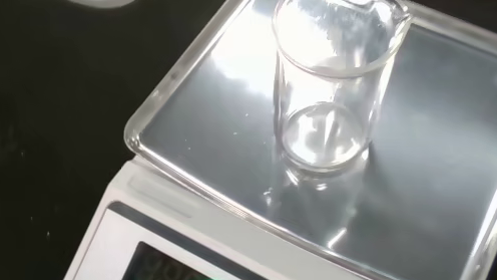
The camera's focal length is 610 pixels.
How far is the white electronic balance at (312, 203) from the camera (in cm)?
29.1
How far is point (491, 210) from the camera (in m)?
0.291
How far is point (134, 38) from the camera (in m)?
0.447
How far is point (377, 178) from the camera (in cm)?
30.2
